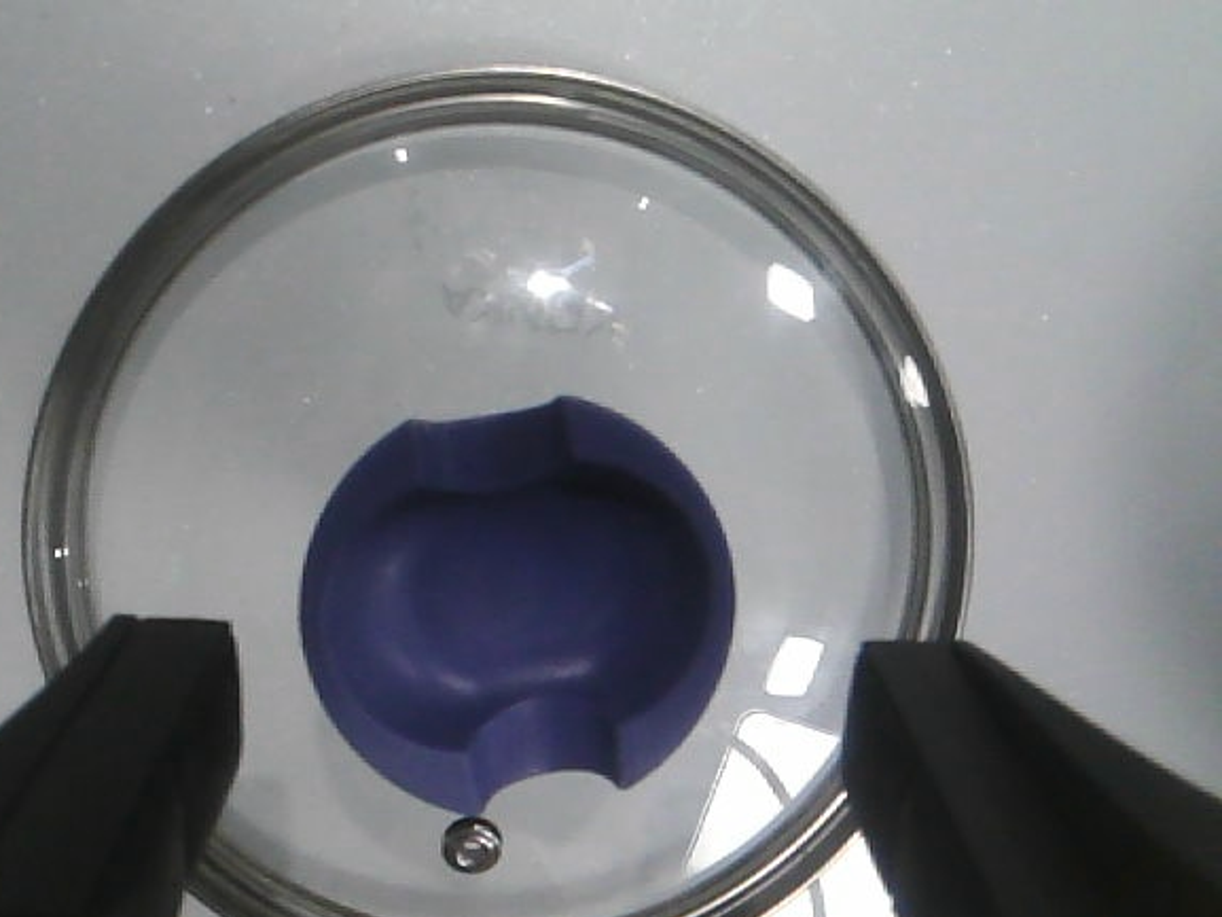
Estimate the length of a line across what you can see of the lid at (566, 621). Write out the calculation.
Real size ≈ 17.8 cm
Edge pixels: (243, 140), (762, 911)
Size in the image = sqrt((762 - 243)^2 + (911 - 140)^2) = 929 px
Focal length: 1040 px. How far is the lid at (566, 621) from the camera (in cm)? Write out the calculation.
Depth = focal length * real size / size in the image = 1040 * 17.8 / 929 = 19.9 cm
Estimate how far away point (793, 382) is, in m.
0.202
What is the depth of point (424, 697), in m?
0.147
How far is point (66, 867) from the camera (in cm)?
7.2
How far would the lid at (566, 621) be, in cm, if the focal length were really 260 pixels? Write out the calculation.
Depth = focal length * real size / size in the image = 260 * 17.8 / 929 = 5.0 cm
